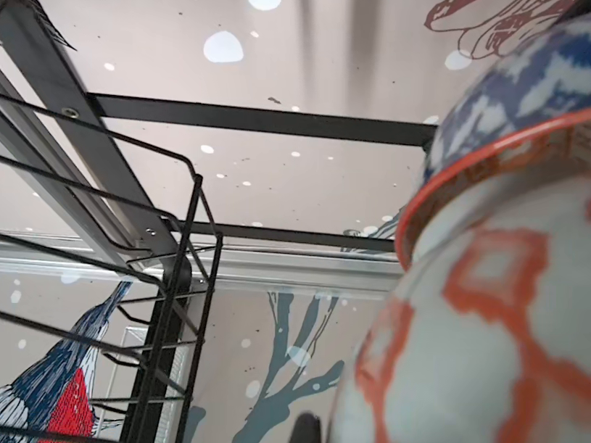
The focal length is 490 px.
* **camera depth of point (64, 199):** 19.3 inches
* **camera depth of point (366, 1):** 11.8 inches
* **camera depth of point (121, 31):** 14.2 inches
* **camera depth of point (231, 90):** 15.7 inches
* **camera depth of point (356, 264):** 25.5 inches
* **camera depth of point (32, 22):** 5.8 inches
